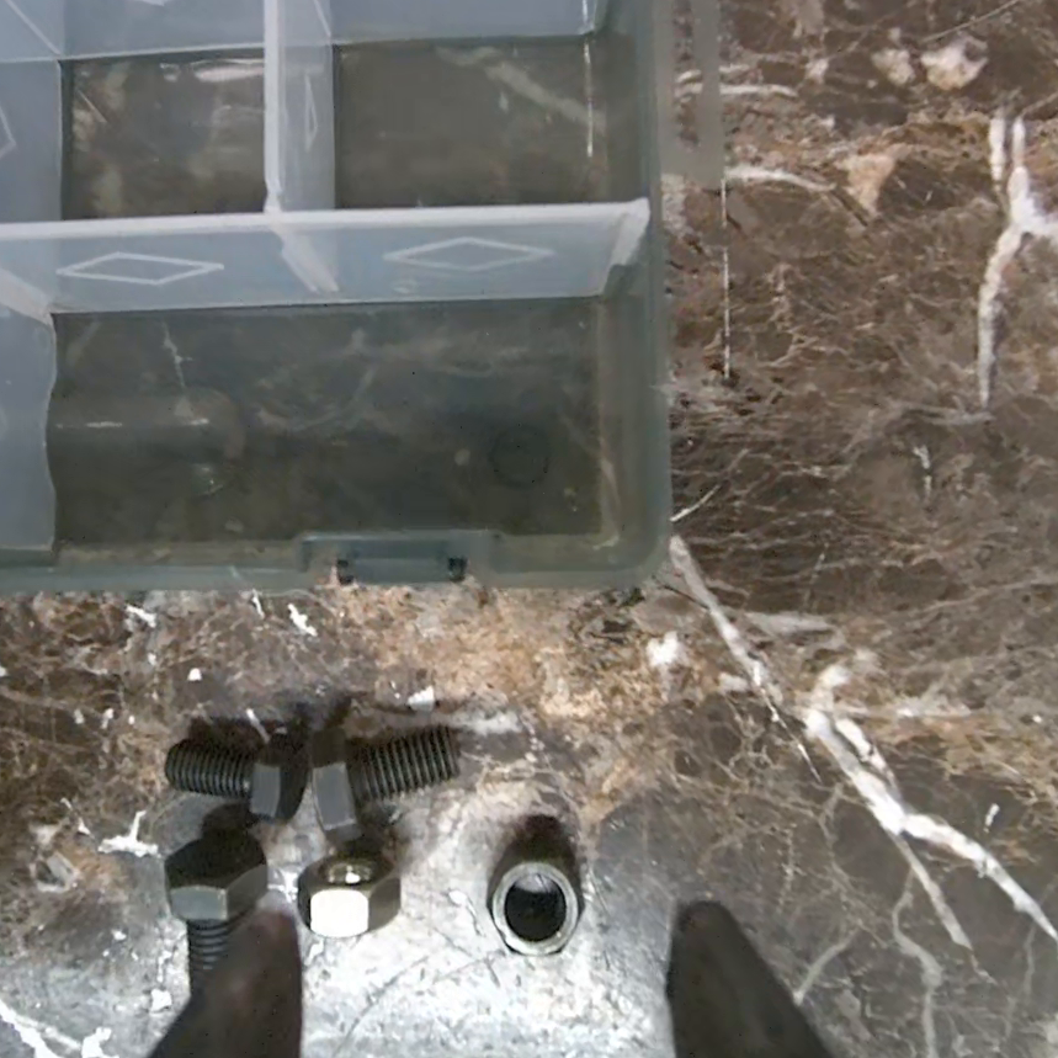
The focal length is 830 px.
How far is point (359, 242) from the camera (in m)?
0.167
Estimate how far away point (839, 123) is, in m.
0.216
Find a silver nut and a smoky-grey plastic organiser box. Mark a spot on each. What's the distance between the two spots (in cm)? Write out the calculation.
Silver nut: pixel (345, 883), depth ~ 18.7 cm
Smoky-grey plastic organiser box: pixel (238, 402), depth ~ 21.5 cm
Offset across the image ~ 10.9 cm
Depth offset = 21.5 - 18.7 = 2.8 cm
Distance = sqrt(offset across the image**2 + depth offset**2) = sqrt(10.9**2 + 2.8**2) = 11.3 cm
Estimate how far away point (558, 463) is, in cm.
21.2
